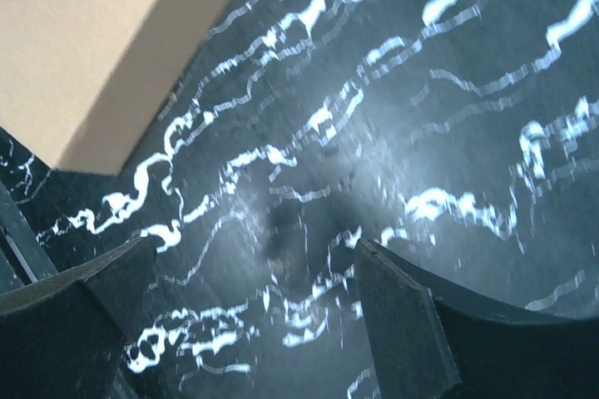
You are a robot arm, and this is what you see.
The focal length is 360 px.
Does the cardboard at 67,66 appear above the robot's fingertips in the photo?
yes
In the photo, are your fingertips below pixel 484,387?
no
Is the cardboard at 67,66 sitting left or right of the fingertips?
left
